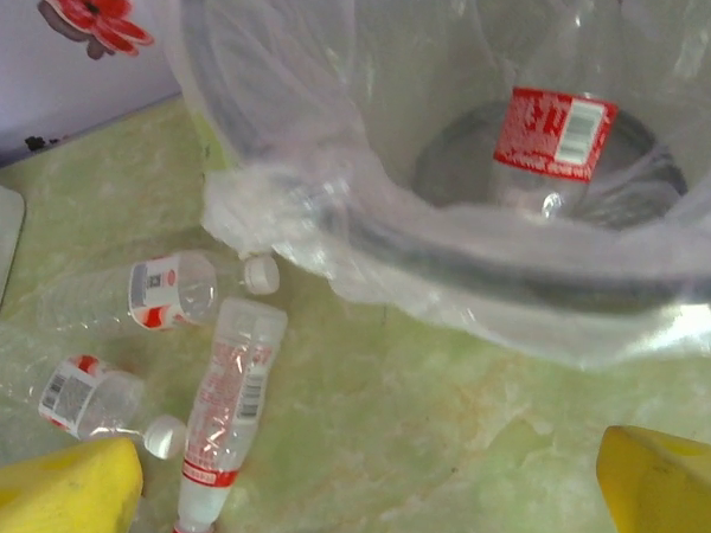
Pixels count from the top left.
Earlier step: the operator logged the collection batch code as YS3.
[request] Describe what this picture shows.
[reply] Several plastic bottles lie on a greenish, marble-patterned floor beside a bin lined with a clear plastic bag, with another bottle inside the bin and yellow gripper fingers at the lower edges.
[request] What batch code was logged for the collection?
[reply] The logged batch code was YS3.
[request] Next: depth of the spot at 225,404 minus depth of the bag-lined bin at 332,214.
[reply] 233 mm.
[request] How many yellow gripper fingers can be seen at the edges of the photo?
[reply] Two yellow gripper fingers can be seen.
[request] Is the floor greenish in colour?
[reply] Yes, it is greenish.
